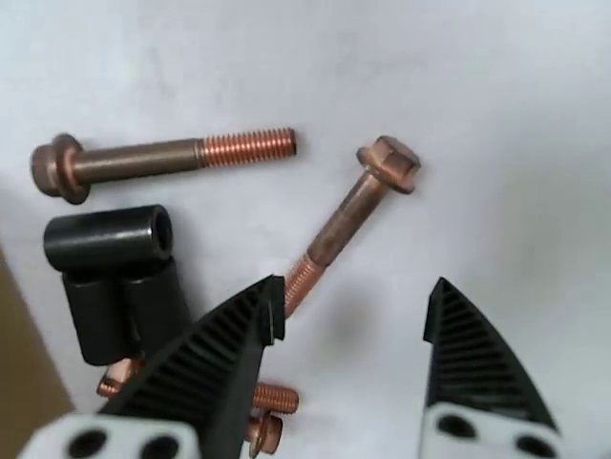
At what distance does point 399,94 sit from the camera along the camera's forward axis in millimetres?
136

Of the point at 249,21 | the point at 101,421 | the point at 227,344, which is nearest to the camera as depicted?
the point at 101,421

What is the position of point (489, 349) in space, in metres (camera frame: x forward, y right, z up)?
(0.096, 0.041, -0.027)

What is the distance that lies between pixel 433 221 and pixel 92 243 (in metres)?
0.113

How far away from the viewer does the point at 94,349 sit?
0.485 ft

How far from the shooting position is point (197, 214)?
15.0cm

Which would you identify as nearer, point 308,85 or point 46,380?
point 308,85

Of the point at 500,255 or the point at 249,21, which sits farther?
the point at 500,255

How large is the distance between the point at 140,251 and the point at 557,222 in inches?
5.63

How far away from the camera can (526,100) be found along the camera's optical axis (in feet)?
0.450

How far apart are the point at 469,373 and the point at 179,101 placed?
110 mm

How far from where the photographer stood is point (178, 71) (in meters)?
0.131

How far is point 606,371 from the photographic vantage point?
185mm

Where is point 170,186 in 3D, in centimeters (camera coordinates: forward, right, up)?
(14.6, -4.6, 1.4)

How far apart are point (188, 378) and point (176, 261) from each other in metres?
0.074

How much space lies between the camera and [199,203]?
0.487 ft

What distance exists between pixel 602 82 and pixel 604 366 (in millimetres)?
120

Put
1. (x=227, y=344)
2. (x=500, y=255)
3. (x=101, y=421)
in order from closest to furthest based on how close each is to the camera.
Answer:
1. (x=101, y=421)
2. (x=227, y=344)
3. (x=500, y=255)

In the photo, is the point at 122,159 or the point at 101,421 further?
the point at 122,159

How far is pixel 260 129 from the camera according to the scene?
0.454ft

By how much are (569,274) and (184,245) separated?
0.474 feet

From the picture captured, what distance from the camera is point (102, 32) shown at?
0.126 m

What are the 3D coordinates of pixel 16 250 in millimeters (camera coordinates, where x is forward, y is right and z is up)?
(157, -105, -8)
